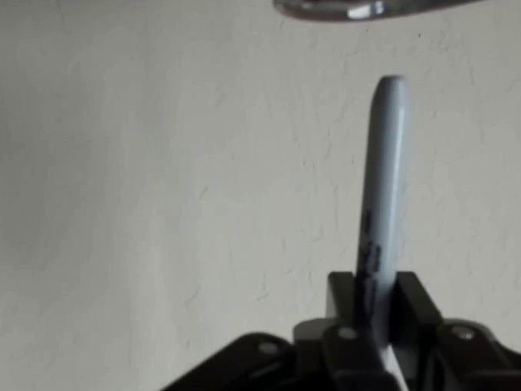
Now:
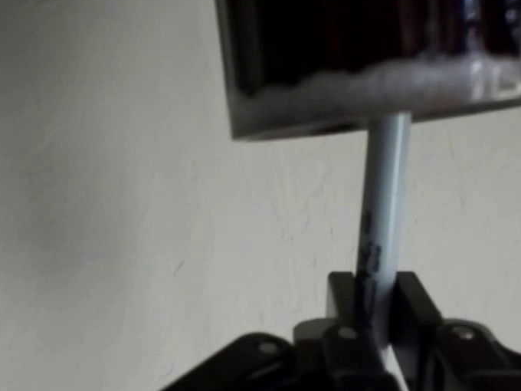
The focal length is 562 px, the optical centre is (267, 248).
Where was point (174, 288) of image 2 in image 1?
[198, 213]
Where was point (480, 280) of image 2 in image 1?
[498, 212]
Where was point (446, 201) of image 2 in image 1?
[466, 131]
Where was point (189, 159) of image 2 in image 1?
[212, 85]
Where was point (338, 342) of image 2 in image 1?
on the gripper
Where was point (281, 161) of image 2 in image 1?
[303, 88]
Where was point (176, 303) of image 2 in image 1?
[201, 228]
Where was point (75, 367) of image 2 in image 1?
[103, 289]
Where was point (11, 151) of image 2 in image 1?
[39, 73]
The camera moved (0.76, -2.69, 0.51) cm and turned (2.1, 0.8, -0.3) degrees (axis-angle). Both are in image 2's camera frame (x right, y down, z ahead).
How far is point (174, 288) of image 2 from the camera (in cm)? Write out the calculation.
Same point in image 1: (198, 213)
Lens distortion: small
Without the rotation = (198, 213) rotated by (-2.1, -0.8, 0.3) degrees = (190, 233)
Disparity in y = 233 − 288 = -55 px
Pixels from centre = 233 − 248 = -15 px
Depth = (focal length × move down − pixels from centre × move ahead) / disparity = (562 × (-2.69) − (-15) × 0.51) / (-55) = (-1511.78 − (-7.65)) / (-55) = -1504.13 / (-55) = 27.3 cm
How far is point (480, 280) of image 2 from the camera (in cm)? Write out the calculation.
Same point in image 1: (498, 212)
Lens distortion: small
Without the rotation = (498, 212) rotated by (-2.1, -0.8, 0.3) degrees = (489, 234)
Disparity in y = 234 − 280 = -46 px
Pixels from centre = 234 − 248 = -14 px
Depth = (focal length × move down − pixels from centre × move ahead) / disparity = (562 × (-2.69) − (-14) × 0.51) / (-46) = (-1511.78 − (-7.14)) / (-46) = -1504.64 / (-46) = 32.7 cm
